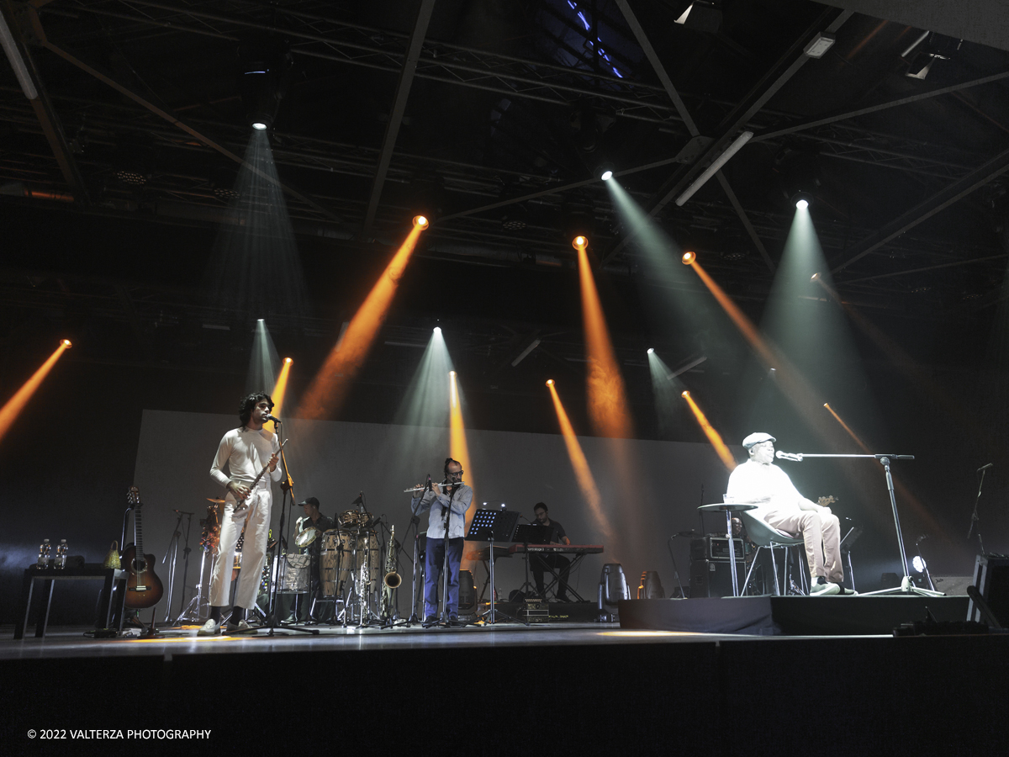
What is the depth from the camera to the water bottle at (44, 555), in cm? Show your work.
Opposite edges: (46, 538), (42, 569)
Physical size across the view ≈ 28.3 cm
Size in the image = √((46 − 42)² + (569 − 538)²) = 31 px
Focal length ≈ 670 px
Distance from the camera = focal length × physical size / size in the image = 670 × 28.3 / 31 = 611.6 cm
